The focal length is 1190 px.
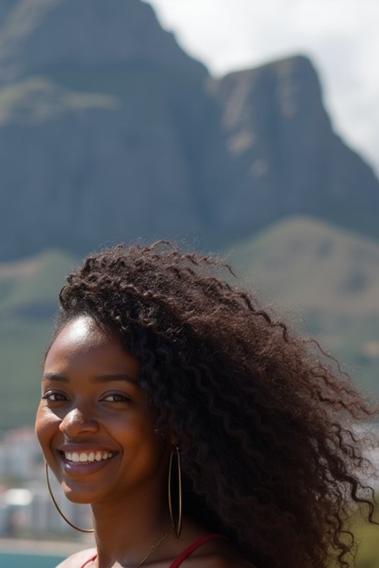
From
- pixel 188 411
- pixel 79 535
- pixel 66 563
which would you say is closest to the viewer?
pixel 188 411

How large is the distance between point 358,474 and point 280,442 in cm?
23

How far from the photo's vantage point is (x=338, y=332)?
75262 millimetres

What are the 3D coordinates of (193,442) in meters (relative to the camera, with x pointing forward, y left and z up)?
(1.38, -0.01, -0.18)

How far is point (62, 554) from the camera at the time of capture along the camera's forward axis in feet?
202

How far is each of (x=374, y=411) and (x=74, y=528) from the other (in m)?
0.57

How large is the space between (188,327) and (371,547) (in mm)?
17614

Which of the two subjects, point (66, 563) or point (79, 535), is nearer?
point (66, 563)

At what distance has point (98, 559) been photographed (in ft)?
4.93

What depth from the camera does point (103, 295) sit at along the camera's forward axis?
1.47 m

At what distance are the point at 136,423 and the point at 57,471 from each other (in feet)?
0.44

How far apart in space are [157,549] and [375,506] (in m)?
0.35

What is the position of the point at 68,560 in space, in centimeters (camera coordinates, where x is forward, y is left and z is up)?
(162, 17, -38)

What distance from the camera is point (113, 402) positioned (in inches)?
55.7

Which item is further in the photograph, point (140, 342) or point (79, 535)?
point (79, 535)

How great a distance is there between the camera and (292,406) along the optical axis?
1.45 m

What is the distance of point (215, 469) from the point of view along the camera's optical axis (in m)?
1.37

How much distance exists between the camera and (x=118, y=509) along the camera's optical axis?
146cm

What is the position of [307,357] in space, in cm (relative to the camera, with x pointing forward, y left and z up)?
(153, -15, -9)

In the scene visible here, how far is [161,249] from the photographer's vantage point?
1.63 metres

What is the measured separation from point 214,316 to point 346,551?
1.18 feet

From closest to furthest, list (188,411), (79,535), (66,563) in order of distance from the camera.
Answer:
(188,411), (66,563), (79,535)
